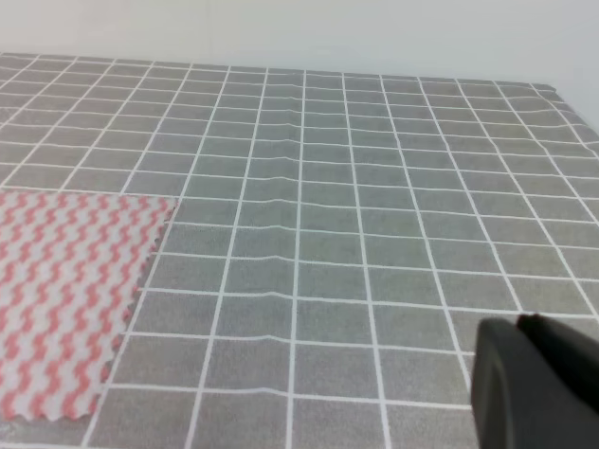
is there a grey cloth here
Yes
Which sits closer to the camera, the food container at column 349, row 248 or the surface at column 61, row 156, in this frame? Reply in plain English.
I can't spot any food container.
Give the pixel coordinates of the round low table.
I can't answer that: there isn't a round low table in the photo.
